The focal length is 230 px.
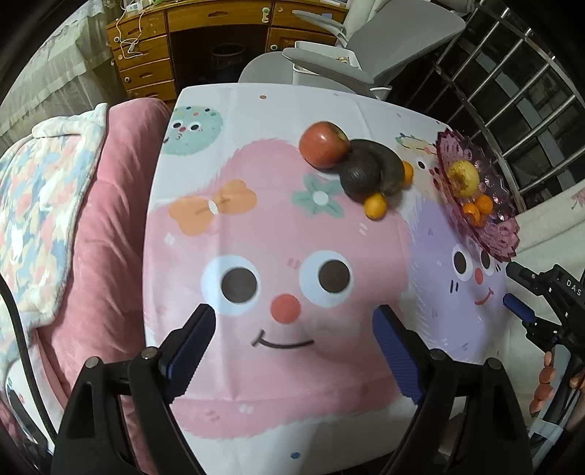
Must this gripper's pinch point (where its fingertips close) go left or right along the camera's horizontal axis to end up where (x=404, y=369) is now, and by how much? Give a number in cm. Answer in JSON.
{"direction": "right", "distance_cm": 4.6}

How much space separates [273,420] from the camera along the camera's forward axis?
0.206 m

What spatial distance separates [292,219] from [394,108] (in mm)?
381

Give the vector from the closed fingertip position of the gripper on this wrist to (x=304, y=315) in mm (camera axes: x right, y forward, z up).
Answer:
(15, 117, -42)

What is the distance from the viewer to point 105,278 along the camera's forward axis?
0.338 m

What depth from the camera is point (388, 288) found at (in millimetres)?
274

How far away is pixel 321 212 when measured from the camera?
0.941 ft

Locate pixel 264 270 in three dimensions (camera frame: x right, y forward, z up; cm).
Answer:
(-3.1, 25.4, -2.5)

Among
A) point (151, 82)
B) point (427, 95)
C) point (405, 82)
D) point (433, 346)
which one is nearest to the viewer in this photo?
point (433, 346)

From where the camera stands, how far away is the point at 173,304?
0.738ft

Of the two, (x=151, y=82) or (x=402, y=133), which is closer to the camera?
(x=402, y=133)

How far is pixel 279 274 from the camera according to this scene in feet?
0.840

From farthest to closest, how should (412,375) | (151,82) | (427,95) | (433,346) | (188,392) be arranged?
(151,82)
(427,95)
(433,346)
(188,392)
(412,375)

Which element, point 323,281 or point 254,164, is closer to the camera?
point 323,281

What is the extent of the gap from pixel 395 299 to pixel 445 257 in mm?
132

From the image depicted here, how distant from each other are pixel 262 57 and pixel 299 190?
81.6 centimetres

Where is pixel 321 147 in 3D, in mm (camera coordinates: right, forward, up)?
(38, 263, 126)

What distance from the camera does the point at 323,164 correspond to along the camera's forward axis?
0.923 feet

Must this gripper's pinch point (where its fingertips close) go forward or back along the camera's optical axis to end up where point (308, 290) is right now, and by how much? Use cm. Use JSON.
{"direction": "forward", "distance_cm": 12.6}

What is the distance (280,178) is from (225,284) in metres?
0.154

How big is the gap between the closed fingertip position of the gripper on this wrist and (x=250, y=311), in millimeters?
123

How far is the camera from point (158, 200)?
9.99 inches

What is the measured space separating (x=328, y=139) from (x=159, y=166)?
23.5cm

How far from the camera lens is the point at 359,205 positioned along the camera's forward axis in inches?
11.84

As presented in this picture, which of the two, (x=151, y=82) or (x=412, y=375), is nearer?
(x=412, y=375)

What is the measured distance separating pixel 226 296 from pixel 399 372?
0.199m

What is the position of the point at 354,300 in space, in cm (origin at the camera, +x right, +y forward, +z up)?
(7.7, 26.2, -6.5)
